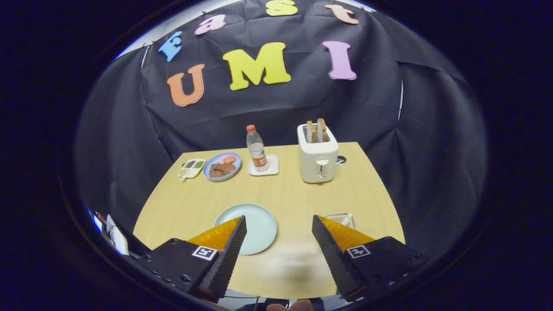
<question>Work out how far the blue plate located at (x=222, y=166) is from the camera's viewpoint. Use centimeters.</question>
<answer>61.2 centimeters</answer>
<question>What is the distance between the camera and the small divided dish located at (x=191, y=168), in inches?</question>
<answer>25.1 inches</answer>
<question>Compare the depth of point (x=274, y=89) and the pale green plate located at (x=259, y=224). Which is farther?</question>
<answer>point (x=274, y=89)</answer>
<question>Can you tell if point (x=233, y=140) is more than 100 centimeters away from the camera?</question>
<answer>no</answer>
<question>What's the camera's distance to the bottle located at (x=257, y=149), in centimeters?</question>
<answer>51.5 centimeters</answer>
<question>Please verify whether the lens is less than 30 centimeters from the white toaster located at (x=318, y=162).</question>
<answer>no</answer>
